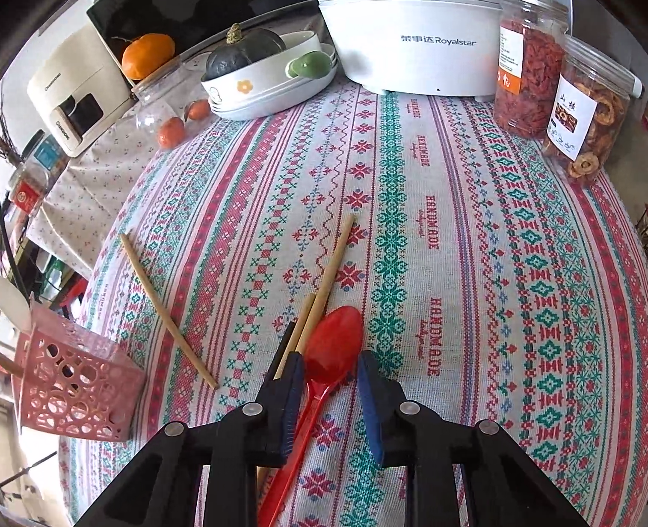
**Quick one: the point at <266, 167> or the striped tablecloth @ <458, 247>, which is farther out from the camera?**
point at <266, 167>

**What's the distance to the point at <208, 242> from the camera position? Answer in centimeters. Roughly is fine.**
20

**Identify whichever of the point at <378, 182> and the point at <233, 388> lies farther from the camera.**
point at <378, 182>

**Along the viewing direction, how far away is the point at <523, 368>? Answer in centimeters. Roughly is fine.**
9

